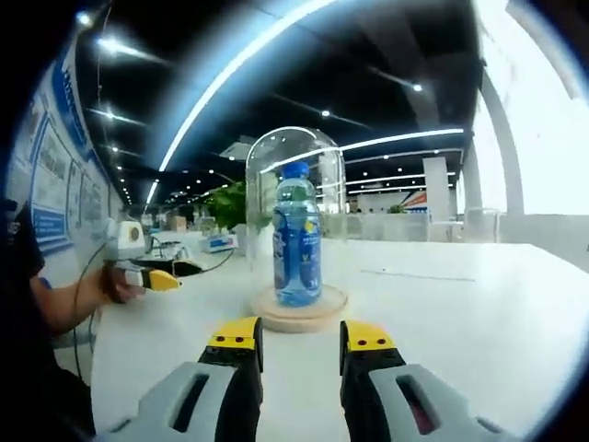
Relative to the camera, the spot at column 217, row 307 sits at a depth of 0.29 m.
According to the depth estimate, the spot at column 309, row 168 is 0.28 m from the camera.
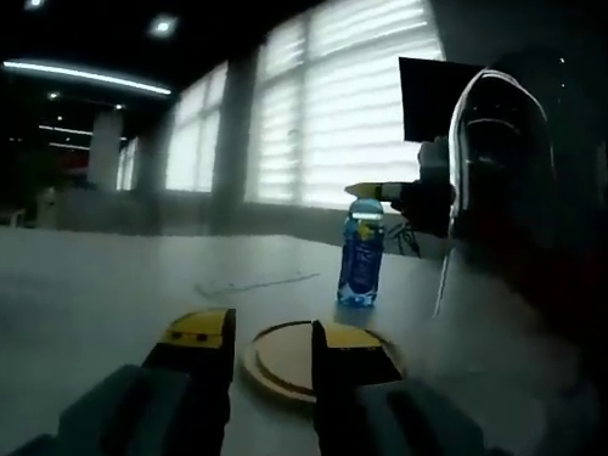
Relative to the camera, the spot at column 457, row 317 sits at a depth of 0.35 m.
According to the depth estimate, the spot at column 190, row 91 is 3.38 m from the camera.
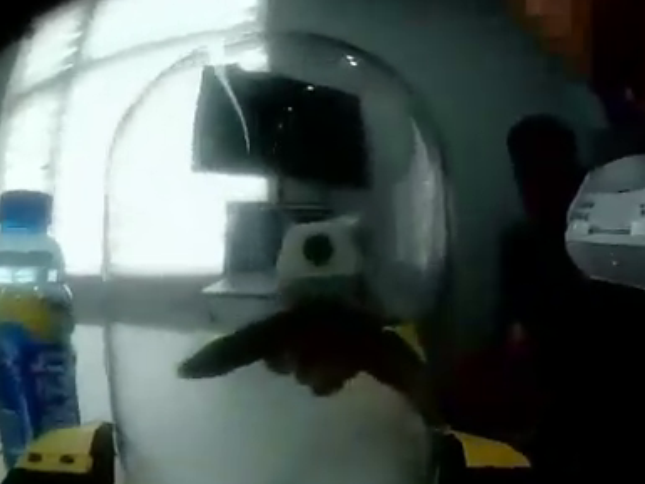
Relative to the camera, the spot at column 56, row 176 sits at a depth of 1.44 m.
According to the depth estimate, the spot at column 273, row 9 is 1.48 m from the camera.
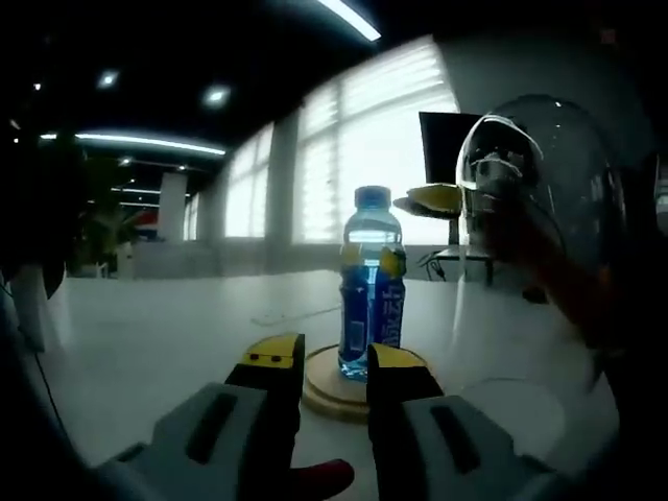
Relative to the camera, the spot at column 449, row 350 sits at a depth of 0.28 m.
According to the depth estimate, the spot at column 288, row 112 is 2.61 m from the camera.
